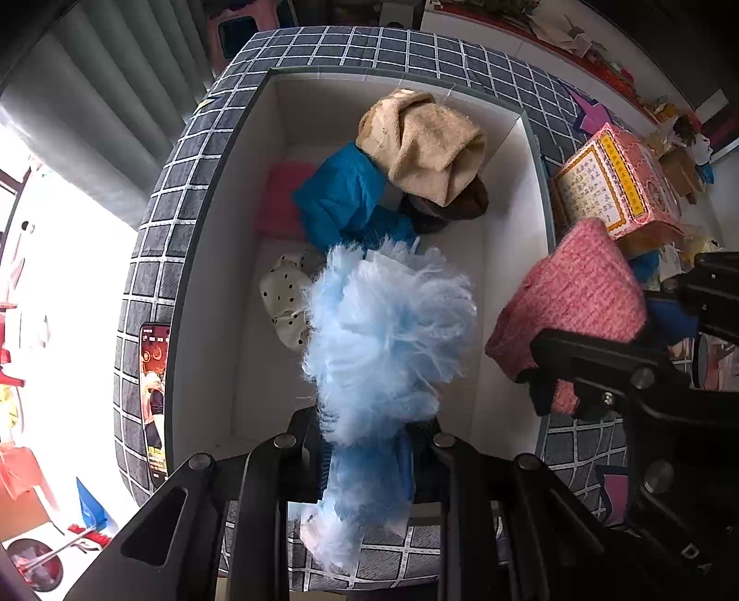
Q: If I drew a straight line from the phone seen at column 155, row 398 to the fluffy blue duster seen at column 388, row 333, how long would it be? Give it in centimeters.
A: 23.4 cm.
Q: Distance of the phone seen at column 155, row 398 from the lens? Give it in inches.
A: 7.5 in.
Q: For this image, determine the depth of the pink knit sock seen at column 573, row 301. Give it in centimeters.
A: 7.3 cm.
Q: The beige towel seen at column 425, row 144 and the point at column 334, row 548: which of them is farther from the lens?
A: The beige towel seen at column 425, row 144.
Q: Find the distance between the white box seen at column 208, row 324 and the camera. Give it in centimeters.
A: 15.3 cm.
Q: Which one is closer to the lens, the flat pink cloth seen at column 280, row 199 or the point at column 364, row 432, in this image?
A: The point at column 364, row 432.
